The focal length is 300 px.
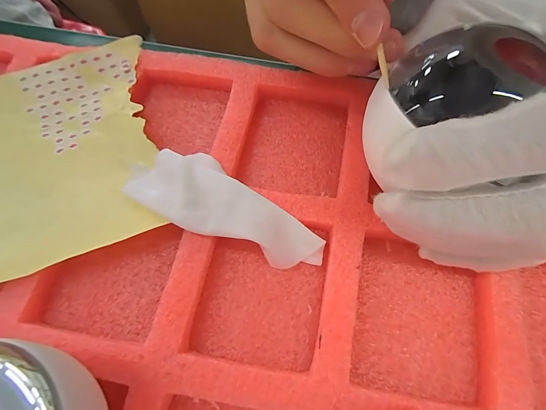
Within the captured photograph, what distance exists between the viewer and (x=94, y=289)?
0.486ft

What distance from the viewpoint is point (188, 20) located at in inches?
45.61

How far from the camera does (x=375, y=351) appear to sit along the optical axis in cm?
12.5

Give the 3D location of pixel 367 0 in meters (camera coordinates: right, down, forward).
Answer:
(0.035, -0.074, 0.106)

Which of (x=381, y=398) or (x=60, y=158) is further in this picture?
(x=60, y=158)

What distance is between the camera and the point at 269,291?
140 mm

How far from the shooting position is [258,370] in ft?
0.39

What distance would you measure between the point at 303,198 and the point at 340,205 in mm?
18

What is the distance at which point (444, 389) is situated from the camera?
11.7 cm

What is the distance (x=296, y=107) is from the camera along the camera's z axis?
0.588 feet

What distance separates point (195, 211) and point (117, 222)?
0.122ft

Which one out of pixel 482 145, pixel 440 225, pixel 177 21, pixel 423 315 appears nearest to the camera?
pixel 482 145

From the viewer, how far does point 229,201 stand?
0.14 metres

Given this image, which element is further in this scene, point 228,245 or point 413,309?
point 228,245

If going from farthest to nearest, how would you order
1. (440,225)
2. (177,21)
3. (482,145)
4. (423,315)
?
(177,21) > (423,315) > (440,225) > (482,145)

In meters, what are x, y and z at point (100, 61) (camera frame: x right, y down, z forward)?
(-0.099, -0.084, 0.187)

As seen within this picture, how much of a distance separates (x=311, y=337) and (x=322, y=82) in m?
0.13

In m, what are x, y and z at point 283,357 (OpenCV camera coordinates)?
(0.005, 0.066, 0.129)

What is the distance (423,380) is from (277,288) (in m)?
0.07

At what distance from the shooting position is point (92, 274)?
5.94 inches

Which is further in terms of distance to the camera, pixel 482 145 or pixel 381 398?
pixel 381 398

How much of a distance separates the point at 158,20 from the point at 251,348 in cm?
122.4

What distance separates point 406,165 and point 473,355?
0.304ft
